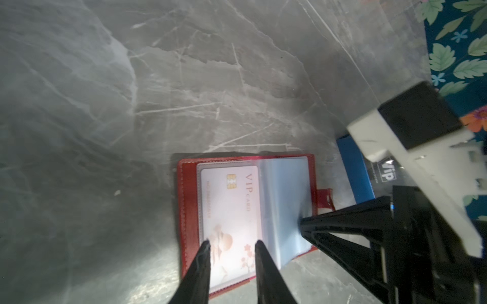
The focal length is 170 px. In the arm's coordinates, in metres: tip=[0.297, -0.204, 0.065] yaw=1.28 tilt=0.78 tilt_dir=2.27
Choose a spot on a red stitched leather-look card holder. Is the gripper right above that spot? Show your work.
Red stitched leather-look card holder: at (188, 210)
Going straight down, the gripper lands at: (208, 227)
Offset right in the image ≈ -0.018 m
Offset up in the image ≈ 0.014 m
Image right, in the arm's axes = (cos(yaw), sin(yaw)) = (cos(1.28), sin(1.28)) = (0.287, 0.958)
Image up, in the arm's axes = (-sin(yaw), cos(yaw)) = (-0.958, 0.287)
Move = offset right × image right + offset up × image up = -0.018 × (0.287, 0.958) + 0.014 × (-0.958, 0.287) = (-0.019, -0.013) m
Target = tip + move = (0.297, -0.204) + (-0.019, -0.013) = (0.278, -0.217) m
Distance to move = √((-0.019)² + (-0.013)²) = 0.023 m
Lined up (within 0.02 m)? 0.023 ≥ 0.02, so no
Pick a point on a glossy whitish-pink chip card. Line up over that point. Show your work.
Glossy whitish-pink chip card: at (228, 205)
Going straight down, the gripper lands at: (208, 227)
Offset right in the image ≈ 0.018 m
Offset up in the image ≈ 0.015 m
Image right, in the arm's axes = (cos(yaw), sin(yaw)) = (cos(1.28), sin(1.28)) = (0.287, 0.958)
Image up, in the arm's axes = (-sin(yaw), cos(yaw)) = (-0.958, 0.287)
Move = offset right × image right + offset up × image up = 0.018 × (0.287, 0.958) + 0.015 × (-0.958, 0.287) = (-0.009, 0.022) m
Target = tip + move = (0.297, -0.204) + (-0.009, 0.022) = (0.288, -0.182) m
Distance to move = √((-0.009)² + 0.022²) = 0.024 m
Lined up to begin with (within 0.02 m)? 0.024 ≥ 0.02, so no
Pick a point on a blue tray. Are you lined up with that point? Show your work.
Blue tray: at (354, 169)
Going straight down, the gripper lands at: (208, 227)
Offset right in the image ≈ 0.202 m
Offset up in the image ≈ 0.050 m
Image right, in the arm's axes = (cos(yaw), sin(yaw)) = (cos(1.28), sin(1.28)) = (0.287, 0.958)
Image up, in the arm's axes = (-sin(yaw), cos(yaw)) = (-0.958, 0.287)
Move = offset right × image right + offset up × image up = 0.202 × (0.287, 0.958) + 0.050 × (-0.958, 0.287) = (0.010, 0.208) m
Target = tip + move = (0.297, -0.204) + (0.010, 0.208) = (0.307, 0.004) m
Distance to move = √(0.010² + 0.208²) = 0.208 m
Lined up (within 0.02 m)? 0.208 ≥ 0.02, so no
